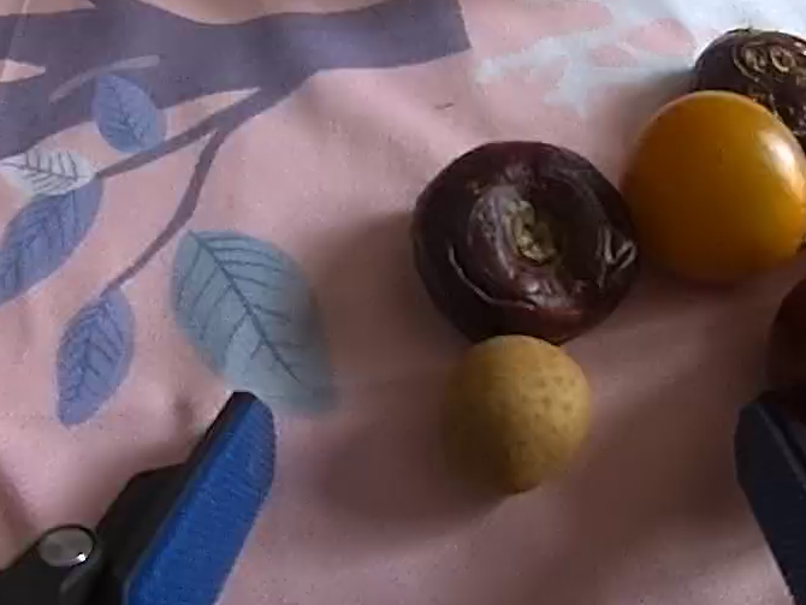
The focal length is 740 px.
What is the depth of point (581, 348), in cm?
13.7
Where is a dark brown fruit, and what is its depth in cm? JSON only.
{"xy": [519, 236], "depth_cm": 13.0}
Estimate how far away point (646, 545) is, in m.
0.116
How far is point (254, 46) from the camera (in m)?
0.171
